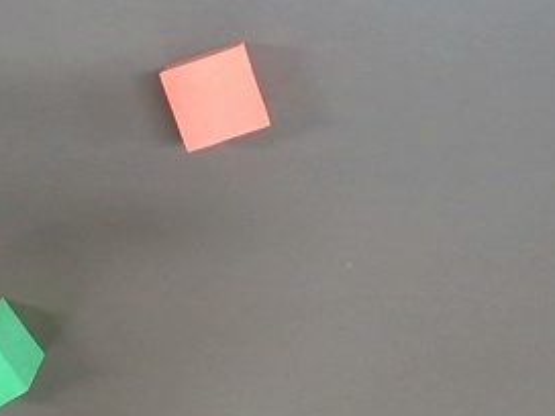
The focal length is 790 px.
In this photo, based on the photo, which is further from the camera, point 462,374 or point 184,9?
point 462,374

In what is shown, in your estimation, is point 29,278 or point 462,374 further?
point 462,374

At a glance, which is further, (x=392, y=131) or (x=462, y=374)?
(x=462, y=374)

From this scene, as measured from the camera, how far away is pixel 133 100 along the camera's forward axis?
60.2 cm

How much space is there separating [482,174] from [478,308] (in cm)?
11.5

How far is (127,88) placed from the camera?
599mm

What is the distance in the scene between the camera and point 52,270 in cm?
63.7

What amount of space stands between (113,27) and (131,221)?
0.504ft

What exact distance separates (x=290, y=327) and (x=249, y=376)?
56mm

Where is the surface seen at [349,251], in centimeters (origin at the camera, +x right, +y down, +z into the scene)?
(5.8, 3.5, 64.7)

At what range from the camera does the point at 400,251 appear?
0.65 m

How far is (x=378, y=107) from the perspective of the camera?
2.017ft

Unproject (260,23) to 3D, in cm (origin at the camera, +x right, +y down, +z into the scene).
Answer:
(-1.4, -14.0, 59.1)

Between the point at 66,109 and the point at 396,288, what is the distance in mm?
302

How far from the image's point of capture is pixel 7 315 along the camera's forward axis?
2.075 feet

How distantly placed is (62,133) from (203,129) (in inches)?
5.00

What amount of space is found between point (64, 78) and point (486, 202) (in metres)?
0.35

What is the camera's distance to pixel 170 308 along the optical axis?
652mm

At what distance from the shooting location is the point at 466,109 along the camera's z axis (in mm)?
619

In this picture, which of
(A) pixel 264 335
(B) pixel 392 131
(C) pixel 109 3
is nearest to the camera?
(C) pixel 109 3

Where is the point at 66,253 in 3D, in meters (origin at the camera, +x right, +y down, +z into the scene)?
(-0.172, 0.037, 0.634)

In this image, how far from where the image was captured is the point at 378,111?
616mm

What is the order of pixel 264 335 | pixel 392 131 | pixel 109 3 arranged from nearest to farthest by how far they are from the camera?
pixel 109 3
pixel 392 131
pixel 264 335
